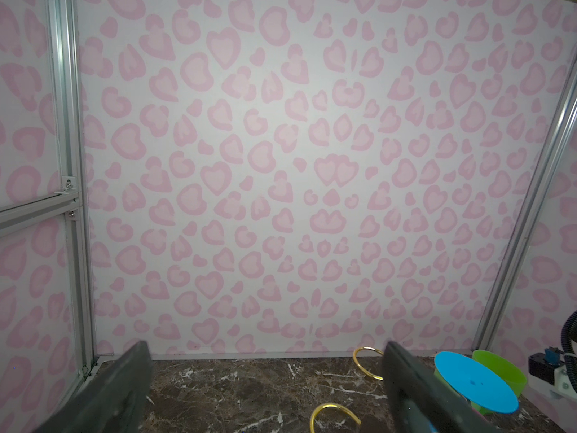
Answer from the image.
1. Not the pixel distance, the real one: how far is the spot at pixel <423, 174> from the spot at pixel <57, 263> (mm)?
My estimate is 912 millimetres.
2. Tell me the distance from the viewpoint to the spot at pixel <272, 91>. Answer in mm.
Looks like 562 millimetres.
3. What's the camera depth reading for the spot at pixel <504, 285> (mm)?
It's 826 millimetres away.
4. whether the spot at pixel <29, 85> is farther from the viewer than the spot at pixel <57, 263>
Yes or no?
No.
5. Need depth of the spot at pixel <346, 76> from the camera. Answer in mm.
That's 597 millimetres.
